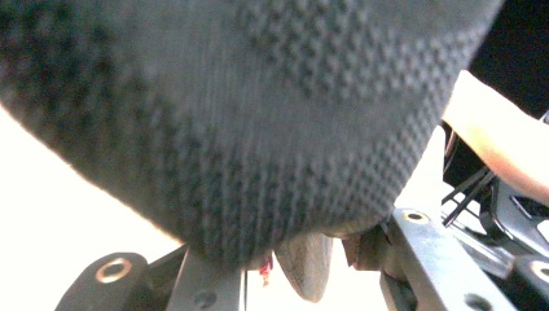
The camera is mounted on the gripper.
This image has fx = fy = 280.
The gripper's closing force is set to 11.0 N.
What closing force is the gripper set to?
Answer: The gripper's closing force is set to 11.0 N.
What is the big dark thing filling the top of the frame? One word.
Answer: Fabric
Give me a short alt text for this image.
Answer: Gripper holding dark textured cloth close to the camera
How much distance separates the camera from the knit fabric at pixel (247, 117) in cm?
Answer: 4.9
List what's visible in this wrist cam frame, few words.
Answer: dark textured fabric, gripper fingers, white surface, black cables
